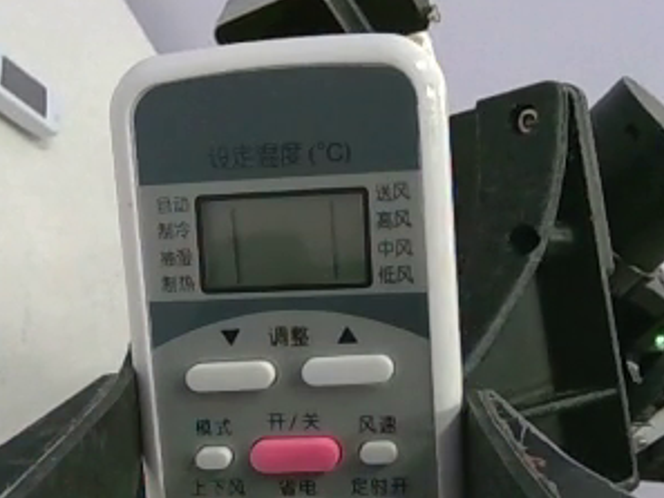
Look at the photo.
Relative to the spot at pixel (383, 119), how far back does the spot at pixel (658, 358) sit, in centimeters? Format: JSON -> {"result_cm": 16.8}
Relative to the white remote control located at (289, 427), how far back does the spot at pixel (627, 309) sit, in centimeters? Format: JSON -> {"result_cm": 17.1}
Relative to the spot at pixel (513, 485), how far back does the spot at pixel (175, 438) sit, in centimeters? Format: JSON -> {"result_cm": 3.2}
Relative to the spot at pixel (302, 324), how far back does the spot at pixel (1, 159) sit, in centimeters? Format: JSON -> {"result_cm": 40.1}
